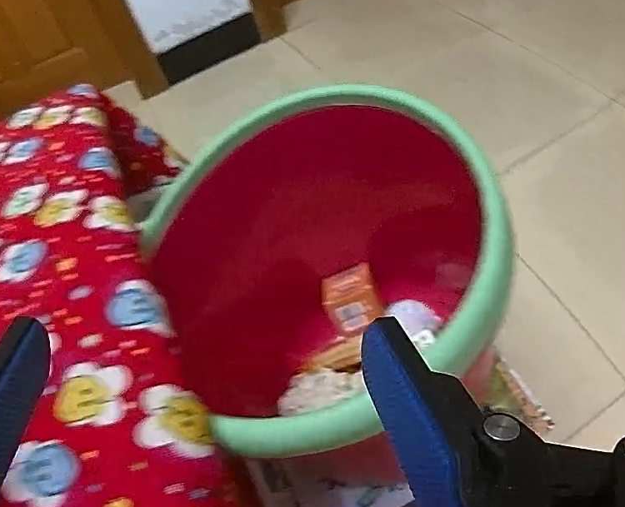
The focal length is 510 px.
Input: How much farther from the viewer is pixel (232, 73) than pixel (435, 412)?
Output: 1440 millimeters
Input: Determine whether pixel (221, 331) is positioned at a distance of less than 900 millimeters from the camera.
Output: yes
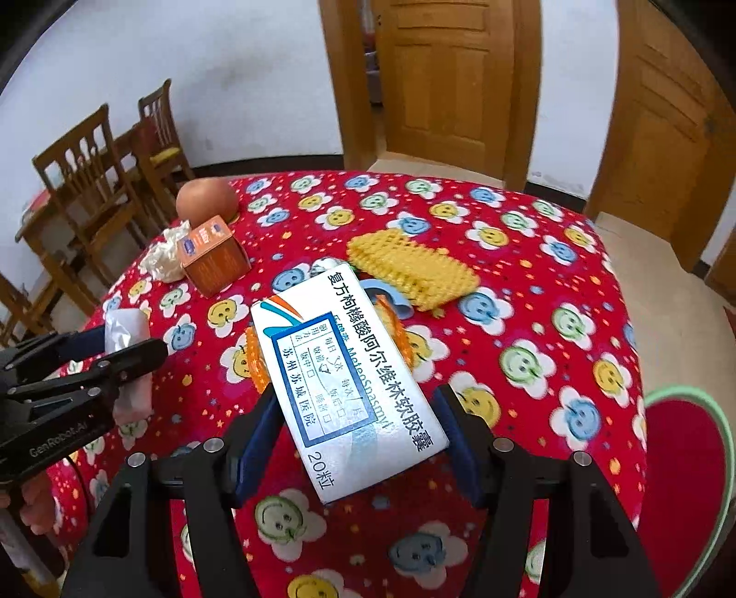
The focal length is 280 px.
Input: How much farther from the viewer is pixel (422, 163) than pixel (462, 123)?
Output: 281 millimeters
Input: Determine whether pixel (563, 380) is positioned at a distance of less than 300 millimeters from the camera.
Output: yes
